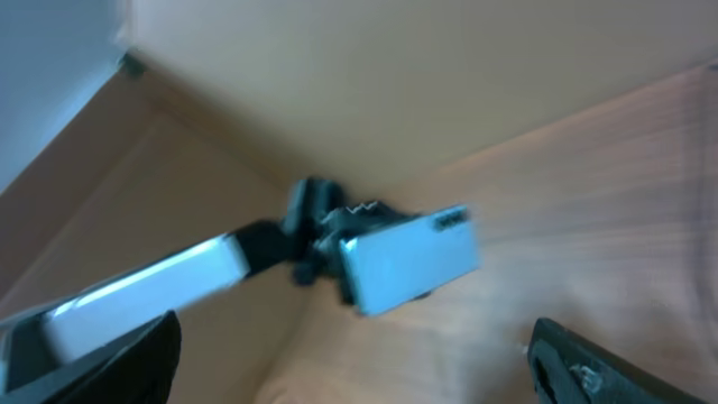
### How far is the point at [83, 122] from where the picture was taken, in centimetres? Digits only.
90

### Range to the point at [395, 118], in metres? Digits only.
0.78

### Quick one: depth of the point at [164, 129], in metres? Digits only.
0.99

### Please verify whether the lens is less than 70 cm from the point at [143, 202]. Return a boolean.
False

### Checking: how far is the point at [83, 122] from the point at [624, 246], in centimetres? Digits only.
112

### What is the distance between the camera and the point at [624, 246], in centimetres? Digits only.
38

